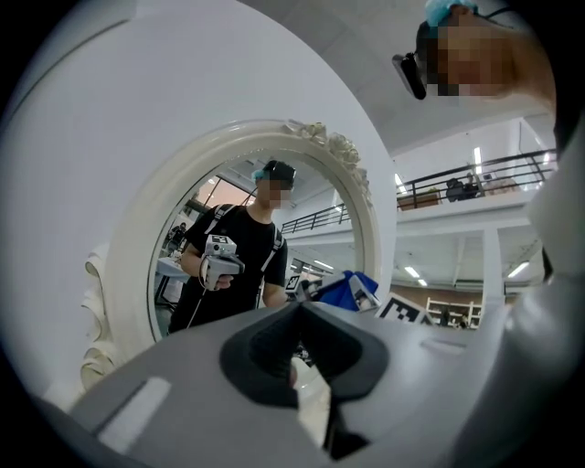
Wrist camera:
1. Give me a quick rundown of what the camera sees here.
A dark gripper is in front of a round mirror with an ornate white frame, on a pale surface. The mirror shows a person in a black t-shirt and cap holding a handheld device, and part of a person is also visible at the upper right. Behind is a large indoor space with an upper level, railings and ceiling lights.
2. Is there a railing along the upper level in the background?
Yes, a dark railing runs along the upper level.
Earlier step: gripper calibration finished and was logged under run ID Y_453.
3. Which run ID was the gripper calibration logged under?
Y_453
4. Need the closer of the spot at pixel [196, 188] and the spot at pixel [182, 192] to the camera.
The spot at pixel [182, 192]
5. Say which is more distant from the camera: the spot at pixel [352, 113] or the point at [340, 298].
The spot at pixel [352, 113]
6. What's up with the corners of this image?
Black, from the round fisheye view
